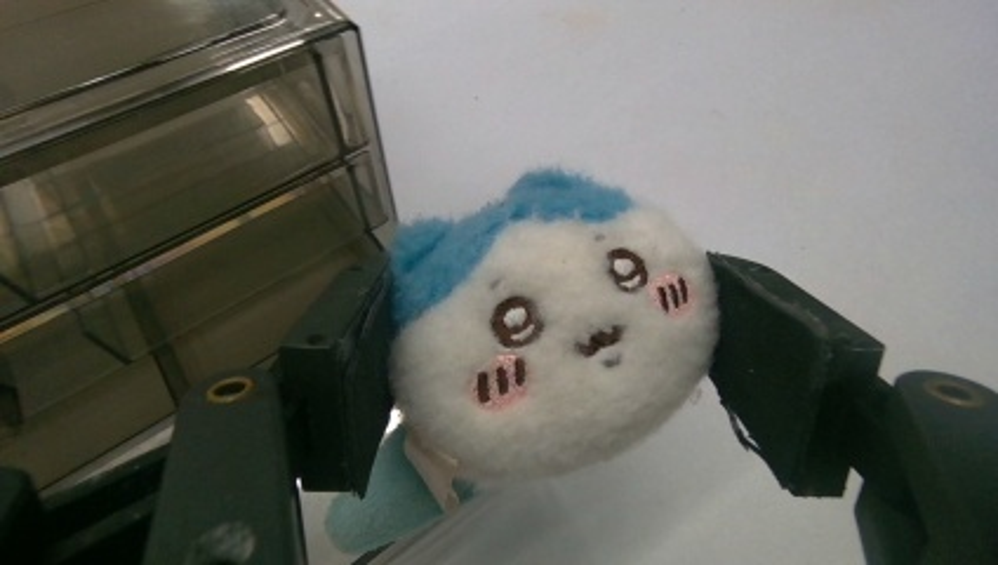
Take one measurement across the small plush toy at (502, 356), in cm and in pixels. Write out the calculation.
True size ≈ 4.5 cm
Endpoints: (450, 222), (548, 474)
Size in pixels = √((548 - 450)² + (474 - 222)²) = 270 px
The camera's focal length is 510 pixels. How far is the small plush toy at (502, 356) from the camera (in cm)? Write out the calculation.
Distance from the camera = focal length × true size / size in pixels = 510 × 4.5 / 270 = 8.5 cm
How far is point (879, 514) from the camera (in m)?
0.06
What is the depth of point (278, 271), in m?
0.14
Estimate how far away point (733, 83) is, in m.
0.26
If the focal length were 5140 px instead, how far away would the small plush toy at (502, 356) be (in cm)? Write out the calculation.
Distance from the camera = focal length × true size / size in pixels = 5140 × 4.5 / 270 = 85.7 cm
